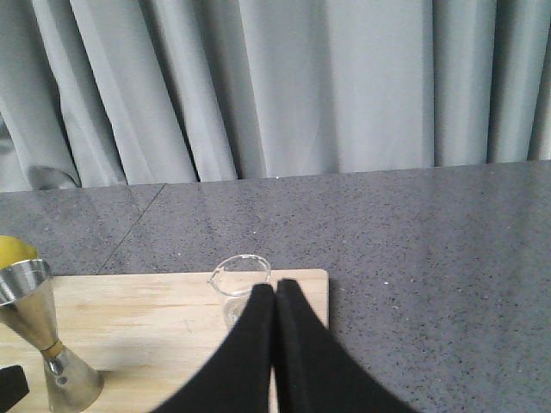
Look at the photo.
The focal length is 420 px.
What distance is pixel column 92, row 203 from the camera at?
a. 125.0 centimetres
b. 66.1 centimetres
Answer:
b. 66.1 centimetres
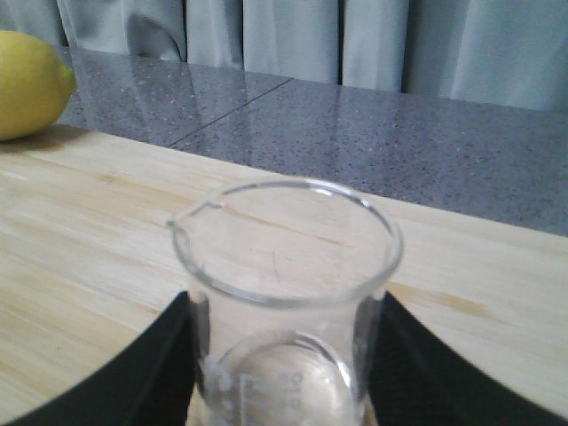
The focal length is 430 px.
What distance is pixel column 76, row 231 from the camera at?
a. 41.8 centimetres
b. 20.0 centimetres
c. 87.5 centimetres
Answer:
b. 20.0 centimetres
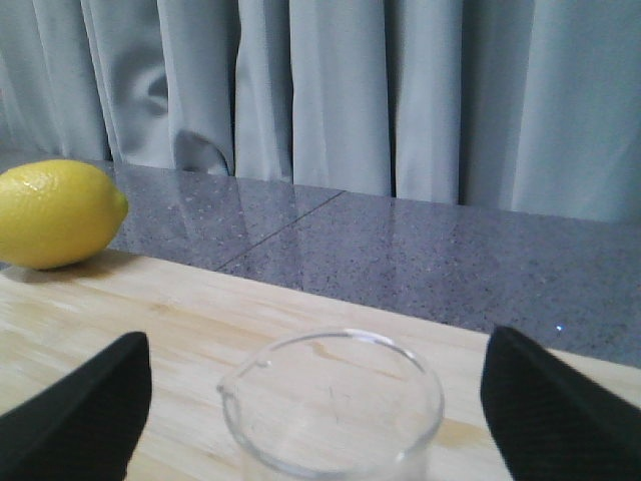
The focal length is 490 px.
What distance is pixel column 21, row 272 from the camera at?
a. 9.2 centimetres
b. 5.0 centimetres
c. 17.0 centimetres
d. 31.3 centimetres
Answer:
d. 31.3 centimetres
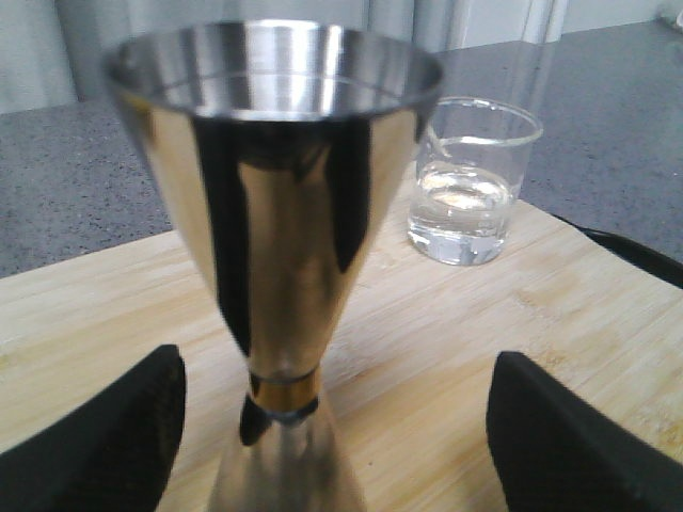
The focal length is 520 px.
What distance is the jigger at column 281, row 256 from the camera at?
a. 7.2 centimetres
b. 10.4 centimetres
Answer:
a. 7.2 centimetres
